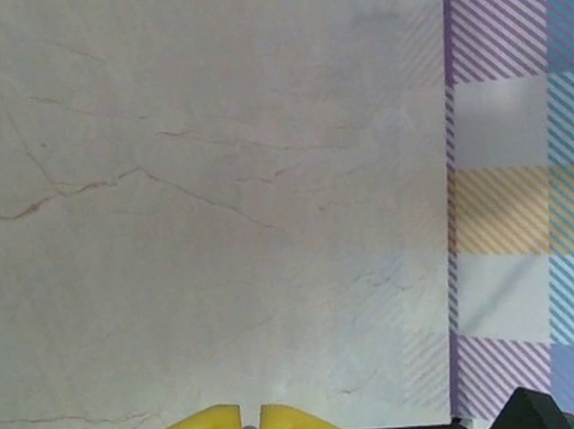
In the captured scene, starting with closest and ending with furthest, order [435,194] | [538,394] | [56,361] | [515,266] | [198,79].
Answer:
[538,394] → [56,361] → [198,79] → [435,194] → [515,266]

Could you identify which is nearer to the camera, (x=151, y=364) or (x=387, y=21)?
(x=151, y=364)

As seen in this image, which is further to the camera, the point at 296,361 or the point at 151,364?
the point at 296,361

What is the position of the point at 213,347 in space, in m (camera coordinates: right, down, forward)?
(-0.030, 0.053, 0.237)

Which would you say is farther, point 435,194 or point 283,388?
point 435,194

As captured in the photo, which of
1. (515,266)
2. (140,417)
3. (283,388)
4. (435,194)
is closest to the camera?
(140,417)

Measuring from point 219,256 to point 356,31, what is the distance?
0.635ft

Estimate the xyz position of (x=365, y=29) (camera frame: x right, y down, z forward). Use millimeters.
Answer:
(49, -117, 380)

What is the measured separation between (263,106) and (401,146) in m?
0.193

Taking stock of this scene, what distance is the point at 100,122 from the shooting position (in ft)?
0.606

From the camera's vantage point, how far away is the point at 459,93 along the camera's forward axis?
0.630 meters

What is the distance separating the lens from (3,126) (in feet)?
0.505

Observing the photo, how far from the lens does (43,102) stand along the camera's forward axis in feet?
0.542

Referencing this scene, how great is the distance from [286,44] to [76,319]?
0.174m

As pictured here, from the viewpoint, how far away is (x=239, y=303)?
25.3 centimetres

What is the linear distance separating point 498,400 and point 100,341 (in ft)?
1.792

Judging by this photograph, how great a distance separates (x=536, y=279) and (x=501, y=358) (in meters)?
0.090

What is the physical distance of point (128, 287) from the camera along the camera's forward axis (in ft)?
0.639

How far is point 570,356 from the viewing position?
0.596 metres

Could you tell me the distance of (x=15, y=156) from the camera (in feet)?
0.516

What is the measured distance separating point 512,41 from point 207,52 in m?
0.461

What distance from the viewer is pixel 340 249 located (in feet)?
1.133

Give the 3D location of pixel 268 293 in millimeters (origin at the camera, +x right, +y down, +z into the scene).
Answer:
(-9, 36, 275)
